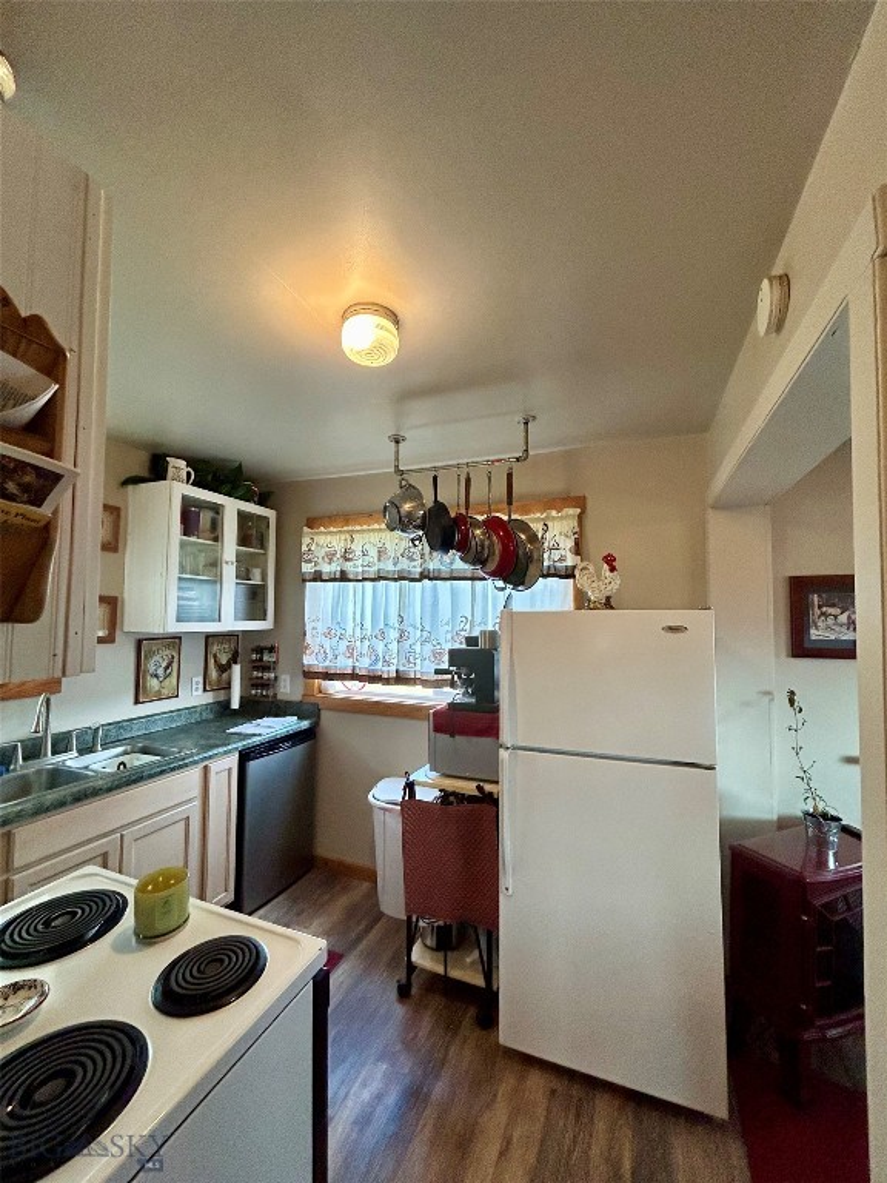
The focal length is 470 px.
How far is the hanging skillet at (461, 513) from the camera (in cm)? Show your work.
Edges: (463, 473), (461, 560)
Physical size: about 35.1 cm
Size in the image = sqrt((463 - 461)^2 + (560 - 473)^2) = 87 px
Distance = focal length * physical size / size in the image = 470 * 35.1 / 87 = 189.6 cm
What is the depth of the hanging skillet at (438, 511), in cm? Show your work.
Edges: (434, 473), (446, 555)
Physical size: about 32.5 cm
Size in the image = sqrt((446 - 434)^2 + (555 - 473)^2) = 83 px
Distance = focal length * physical size / size in the image = 470 * 32.5 / 83 = 184.0 cm
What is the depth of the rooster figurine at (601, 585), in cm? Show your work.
Edges: (607, 553), (607, 608)
Physical size: about 21.9 cm
Size in the image = 608 - 553 = 55 px
Distance = focal length * physical size / size in the image = 470 * 21.9 / 55 = 187.1 cm
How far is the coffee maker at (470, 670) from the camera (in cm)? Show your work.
Edges: (482, 630), (482, 710)
Physical size: about 33.8 cm
Size in the image = 710 - 630 = 80 px
Distance = focal length * physical size / size in the image = 470 * 33.8 / 80 = 198.6 cm
